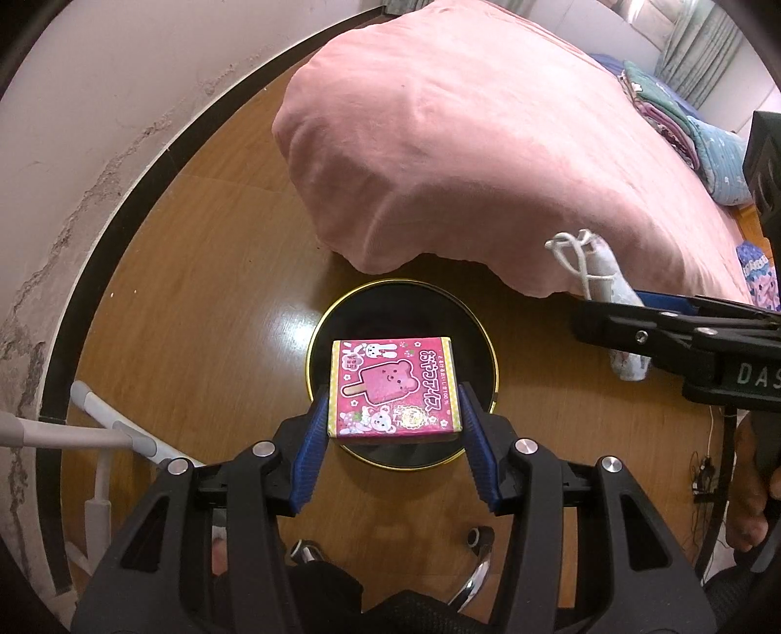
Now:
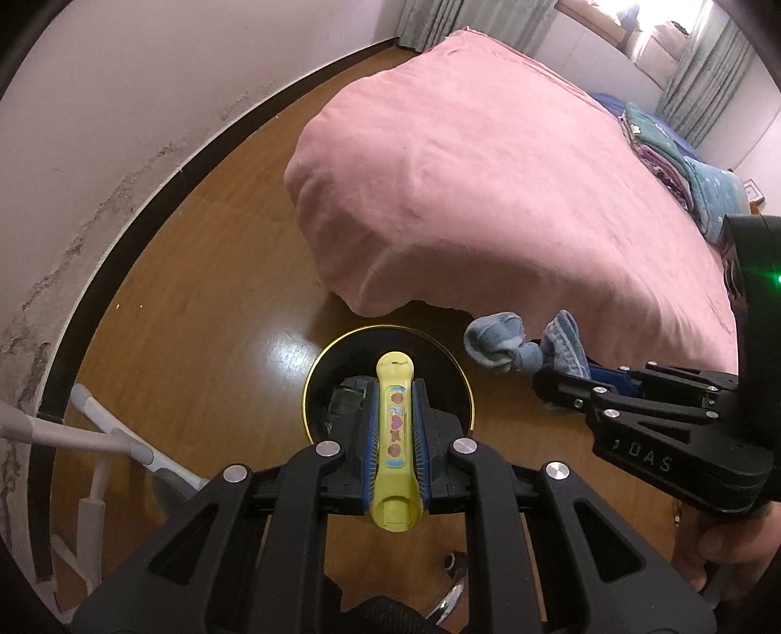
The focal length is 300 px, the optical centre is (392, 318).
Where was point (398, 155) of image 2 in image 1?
[396, 93]
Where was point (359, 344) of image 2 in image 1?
[363, 304]
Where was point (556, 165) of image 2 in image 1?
[563, 111]
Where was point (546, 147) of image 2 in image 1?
[551, 95]
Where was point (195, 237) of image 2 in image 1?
[187, 214]
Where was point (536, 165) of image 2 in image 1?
[543, 109]
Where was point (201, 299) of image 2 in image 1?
[196, 276]
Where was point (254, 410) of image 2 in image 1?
[258, 388]
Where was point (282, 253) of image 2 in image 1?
[279, 221]
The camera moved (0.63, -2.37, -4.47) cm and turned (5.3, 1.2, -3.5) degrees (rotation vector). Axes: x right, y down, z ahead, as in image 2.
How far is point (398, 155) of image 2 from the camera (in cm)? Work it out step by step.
In image 1: (396, 93)
Lens distortion: too large to triangulate
Estimated depth ≈ 34.0 cm
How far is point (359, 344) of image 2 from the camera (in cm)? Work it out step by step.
In image 1: (363, 304)
Lens distortion: small
With the camera's turn undone = (363, 304) rotated by (-5.3, -1.2, 3.5) degrees = (357, 330)
Disparity in y = 330 − 344 = -14 px
Pixels from centre = 330 − 318 = 12 px
Depth = (focal length × move down − pixels from centre × move ahead) / disparity = (300 × (-2.37) − 12 × (-4.47)) / (-14) = (-711 − (-53.64)) / (-14) = -657.36 / (-14) = 47.0 cm
